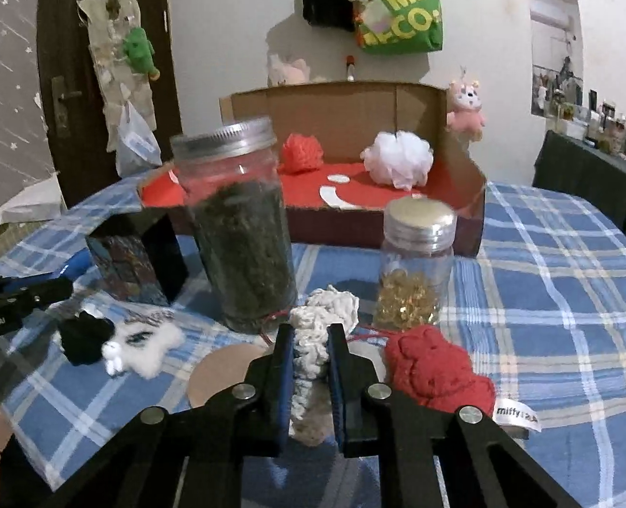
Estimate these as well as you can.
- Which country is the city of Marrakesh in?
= Morocco
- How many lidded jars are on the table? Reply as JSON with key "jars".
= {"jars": 2}
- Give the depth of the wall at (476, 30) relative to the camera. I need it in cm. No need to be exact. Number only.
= 82
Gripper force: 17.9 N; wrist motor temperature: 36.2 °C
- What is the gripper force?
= 17.9 N
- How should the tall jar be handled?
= Grip firmly around its body, keeping it upright
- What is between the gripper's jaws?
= Bundled cream yarn or cord
